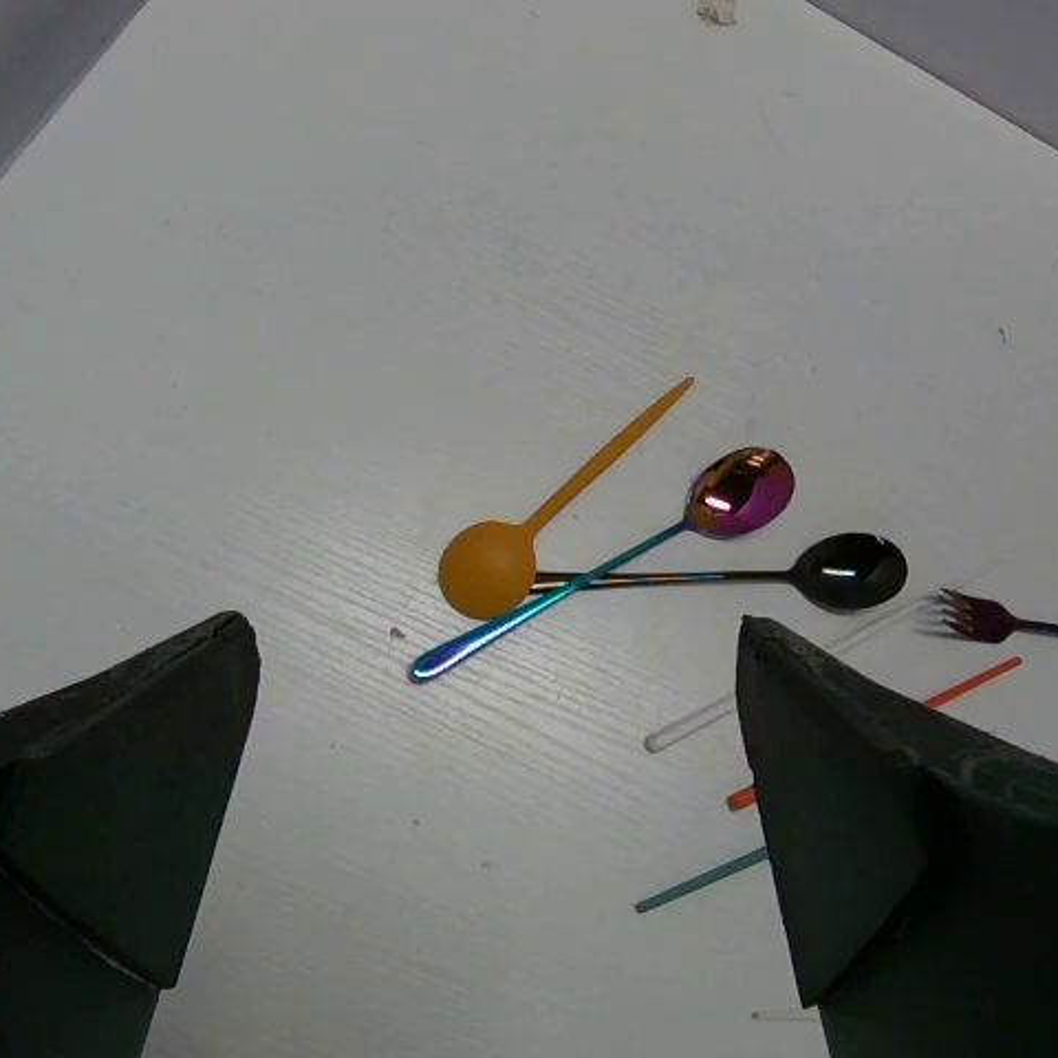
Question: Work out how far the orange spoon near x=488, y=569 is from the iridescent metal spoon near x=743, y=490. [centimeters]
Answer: 13.0

